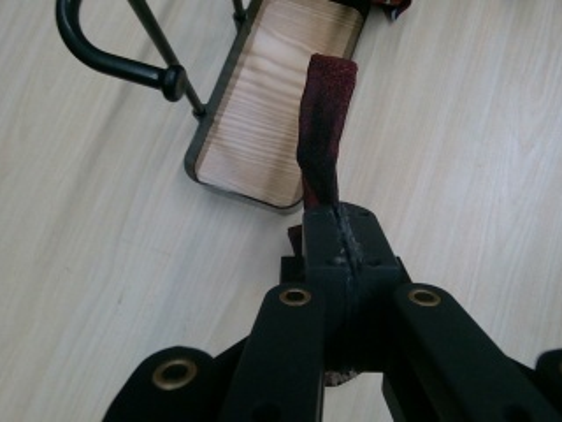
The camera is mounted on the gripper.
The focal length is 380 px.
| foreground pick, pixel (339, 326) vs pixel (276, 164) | Pixel (339, 326) |
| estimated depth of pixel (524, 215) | 11.7 inches |
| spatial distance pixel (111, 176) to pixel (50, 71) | 4.8 inches |
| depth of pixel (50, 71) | 14.2 inches |
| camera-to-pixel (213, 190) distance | 12.7 inches |
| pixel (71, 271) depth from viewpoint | 12.7 inches |
